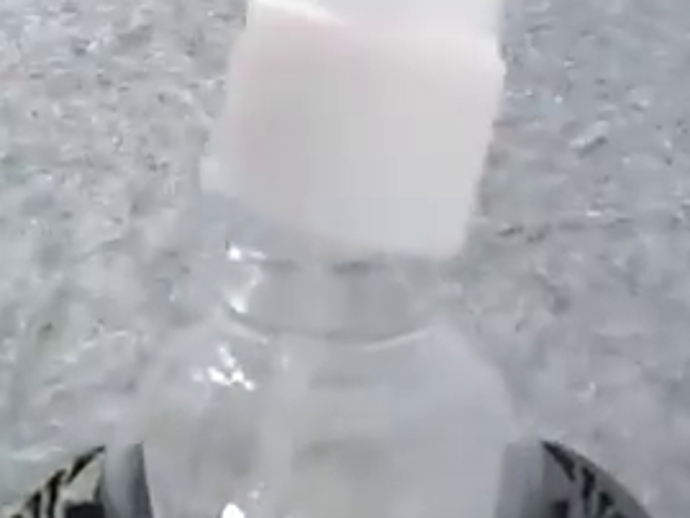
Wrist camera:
<question>Estimate how far from the lens the spot at pixel x=188, y=247 is.
(A) 18.8 centimetres (B) 30.2 centimetres</question>
<answer>B</answer>
<question>Which one is farther, camera-wise: the spot at pixel x=527, y=8 or the spot at pixel x=185, y=283?
(A) the spot at pixel x=527, y=8 (B) the spot at pixel x=185, y=283</question>
<answer>A</answer>
<question>I need to know: is the spot at pixel x=83, y=326 over 59 centimetres from the camera?
(A) No (B) Yes</question>
<answer>A</answer>
